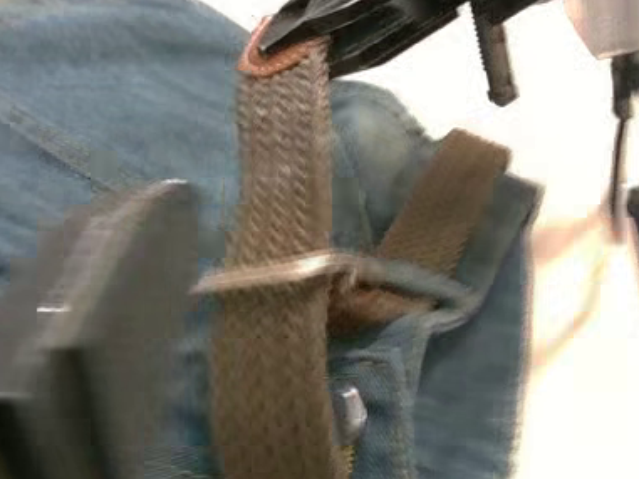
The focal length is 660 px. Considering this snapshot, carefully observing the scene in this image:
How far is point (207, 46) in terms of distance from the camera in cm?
34.7

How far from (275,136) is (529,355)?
132mm

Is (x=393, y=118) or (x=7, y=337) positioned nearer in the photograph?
(x=7, y=337)

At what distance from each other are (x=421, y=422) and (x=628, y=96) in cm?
13.5

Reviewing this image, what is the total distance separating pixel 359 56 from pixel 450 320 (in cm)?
9.7

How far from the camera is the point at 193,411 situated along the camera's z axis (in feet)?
0.607

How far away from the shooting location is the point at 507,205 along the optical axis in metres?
0.295

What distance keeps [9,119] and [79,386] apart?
22.2 centimetres

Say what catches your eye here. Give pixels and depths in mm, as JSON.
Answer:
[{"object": "silvery metal frame buckle", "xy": [319, 267], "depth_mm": 181}]

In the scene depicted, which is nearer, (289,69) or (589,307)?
(289,69)

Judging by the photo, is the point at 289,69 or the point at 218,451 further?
the point at 289,69

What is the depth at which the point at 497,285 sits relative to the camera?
0.266 metres

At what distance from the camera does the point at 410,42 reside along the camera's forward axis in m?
0.231

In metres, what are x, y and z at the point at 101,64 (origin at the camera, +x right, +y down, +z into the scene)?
(-0.100, -0.080, 0.304)

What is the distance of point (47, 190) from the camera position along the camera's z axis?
239 millimetres

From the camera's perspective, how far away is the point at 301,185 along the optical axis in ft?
0.655

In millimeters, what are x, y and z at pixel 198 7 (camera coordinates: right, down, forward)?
(-69, -133, 375)

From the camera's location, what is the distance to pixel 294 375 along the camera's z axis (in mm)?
173
